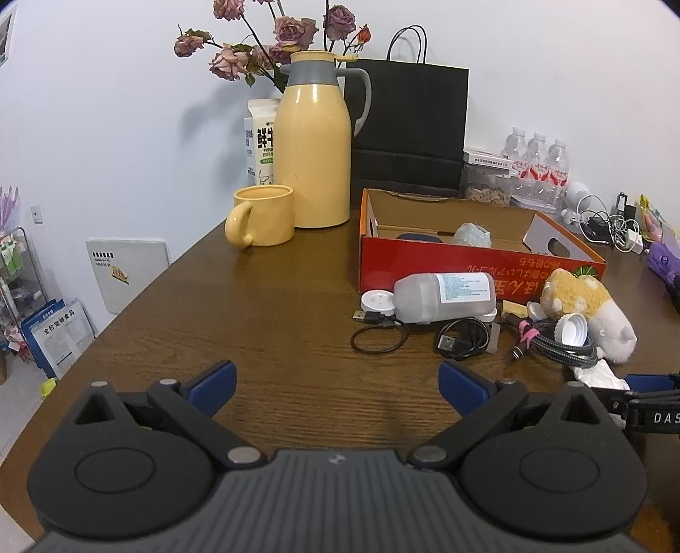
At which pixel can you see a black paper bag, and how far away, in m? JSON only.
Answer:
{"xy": [408, 128], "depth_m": 0.580}

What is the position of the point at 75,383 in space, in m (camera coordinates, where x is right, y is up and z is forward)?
(-0.245, -0.093, 0.208)

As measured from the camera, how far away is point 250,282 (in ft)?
1.241

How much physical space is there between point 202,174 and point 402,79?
56.9cm

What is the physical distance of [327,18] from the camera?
1.377 feet

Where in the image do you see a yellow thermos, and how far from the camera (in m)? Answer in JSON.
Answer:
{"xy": [313, 149], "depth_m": 0.480}

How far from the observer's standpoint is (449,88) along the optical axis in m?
0.518

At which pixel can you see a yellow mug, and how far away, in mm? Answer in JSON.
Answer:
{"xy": [262, 221], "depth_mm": 453}

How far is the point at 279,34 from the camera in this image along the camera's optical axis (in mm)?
423

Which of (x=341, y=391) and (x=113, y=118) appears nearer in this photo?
(x=341, y=391)

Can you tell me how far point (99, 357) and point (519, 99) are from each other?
0.925 m

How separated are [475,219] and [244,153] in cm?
57.9

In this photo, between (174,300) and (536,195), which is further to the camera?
(536,195)

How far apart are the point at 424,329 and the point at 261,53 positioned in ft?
1.947

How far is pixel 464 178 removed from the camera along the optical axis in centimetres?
61.3

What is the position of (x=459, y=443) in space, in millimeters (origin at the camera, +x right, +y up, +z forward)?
(28, -37, 63)

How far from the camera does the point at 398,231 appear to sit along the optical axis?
539 millimetres

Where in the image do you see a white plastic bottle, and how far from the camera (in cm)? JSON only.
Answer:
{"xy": [446, 292], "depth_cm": 26.3}

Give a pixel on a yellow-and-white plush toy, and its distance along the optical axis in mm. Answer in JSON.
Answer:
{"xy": [587, 302], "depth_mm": 265}

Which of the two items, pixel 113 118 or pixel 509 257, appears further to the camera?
pixel 113 118

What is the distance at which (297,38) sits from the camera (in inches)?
16.97

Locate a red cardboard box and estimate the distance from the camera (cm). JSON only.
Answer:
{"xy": [476, 260], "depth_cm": 31.9}

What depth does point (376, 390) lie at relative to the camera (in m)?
0.236
